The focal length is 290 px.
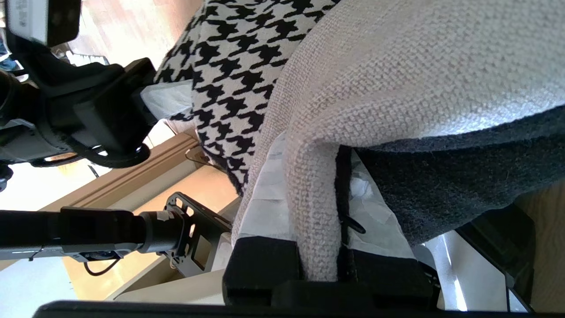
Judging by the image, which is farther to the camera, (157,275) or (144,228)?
(157,275)

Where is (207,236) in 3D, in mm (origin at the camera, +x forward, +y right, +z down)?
(658, -178, 180)

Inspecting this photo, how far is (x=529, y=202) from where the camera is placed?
461mm

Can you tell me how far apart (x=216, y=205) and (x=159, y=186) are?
0.31m

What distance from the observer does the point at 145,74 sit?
0.770 ft

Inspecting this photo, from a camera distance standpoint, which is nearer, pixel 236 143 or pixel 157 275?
pixel 236 143

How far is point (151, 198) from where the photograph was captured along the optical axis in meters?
1.37

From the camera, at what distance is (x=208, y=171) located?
5.108 feet

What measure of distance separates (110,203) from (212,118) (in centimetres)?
124.5

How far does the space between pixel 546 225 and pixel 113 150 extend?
0.60m

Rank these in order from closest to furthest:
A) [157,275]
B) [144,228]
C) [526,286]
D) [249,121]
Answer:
[249,121] < [526,286] < [144,228] < [157,275]

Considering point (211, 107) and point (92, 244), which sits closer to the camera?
point (211, 107)

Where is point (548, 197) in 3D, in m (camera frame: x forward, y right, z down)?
(0.447, 0.420, 0.061)

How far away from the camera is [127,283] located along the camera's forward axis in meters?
0.92

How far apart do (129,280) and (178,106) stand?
939 mm

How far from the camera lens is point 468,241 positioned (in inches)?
13.51

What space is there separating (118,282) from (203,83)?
3.229ft

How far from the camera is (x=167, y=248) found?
0.62m

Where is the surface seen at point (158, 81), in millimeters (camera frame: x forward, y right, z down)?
(217, -97, -60)

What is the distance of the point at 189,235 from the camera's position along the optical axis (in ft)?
2.18

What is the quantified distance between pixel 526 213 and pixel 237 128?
1.701 ft

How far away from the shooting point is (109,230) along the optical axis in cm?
51.5

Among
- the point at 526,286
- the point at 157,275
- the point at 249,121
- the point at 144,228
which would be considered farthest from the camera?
the point at 157,275
